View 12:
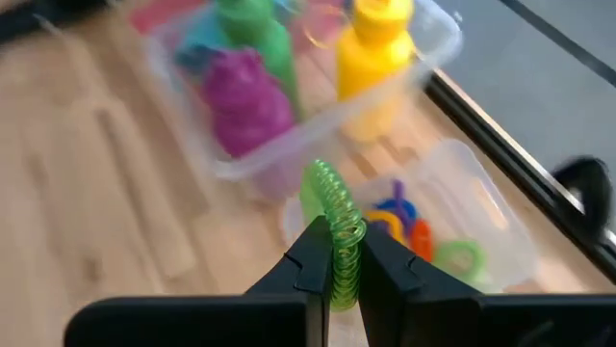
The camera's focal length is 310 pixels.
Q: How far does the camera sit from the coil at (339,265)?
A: 8.6cm
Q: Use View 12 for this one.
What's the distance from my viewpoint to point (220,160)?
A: 24.5cm
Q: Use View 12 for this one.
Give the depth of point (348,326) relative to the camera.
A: 31.9cm
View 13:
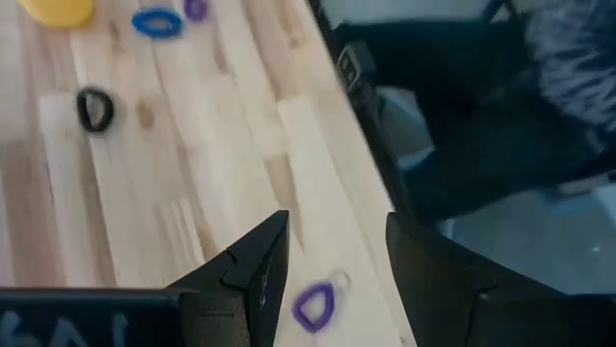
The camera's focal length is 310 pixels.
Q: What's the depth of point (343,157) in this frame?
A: 39.5cm
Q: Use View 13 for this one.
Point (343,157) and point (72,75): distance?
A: 34.4cm
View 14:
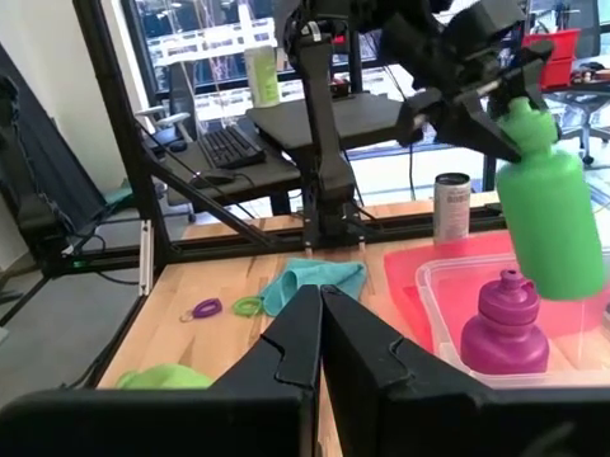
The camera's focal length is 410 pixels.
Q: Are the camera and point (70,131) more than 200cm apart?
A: Yes
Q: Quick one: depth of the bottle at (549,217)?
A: 37.4cm
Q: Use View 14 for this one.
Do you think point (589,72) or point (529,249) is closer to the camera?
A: Point (529,249)
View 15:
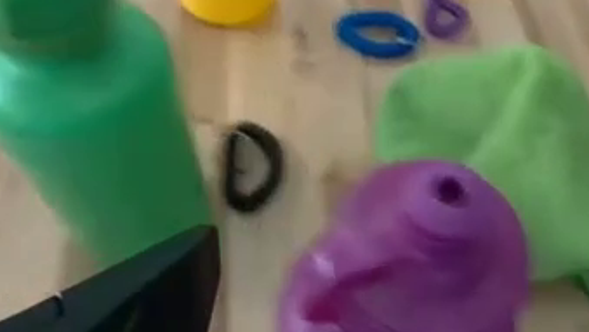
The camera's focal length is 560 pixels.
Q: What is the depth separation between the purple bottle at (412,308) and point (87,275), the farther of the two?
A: 19.6cm
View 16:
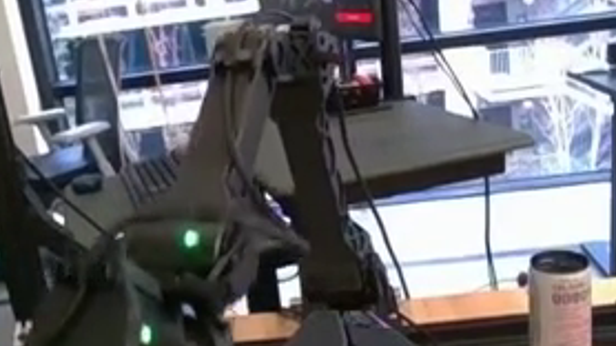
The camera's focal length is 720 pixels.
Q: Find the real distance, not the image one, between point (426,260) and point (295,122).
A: 265.5cm
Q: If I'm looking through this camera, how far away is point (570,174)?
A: 387.2cm
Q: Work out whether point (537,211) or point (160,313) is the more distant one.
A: Point (537,211)
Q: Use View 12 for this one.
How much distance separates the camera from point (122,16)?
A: 53.2cm
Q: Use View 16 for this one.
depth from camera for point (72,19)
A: 369.4cm
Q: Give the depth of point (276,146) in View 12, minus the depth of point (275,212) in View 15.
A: -8.9cm
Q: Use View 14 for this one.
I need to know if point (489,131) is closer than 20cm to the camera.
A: No
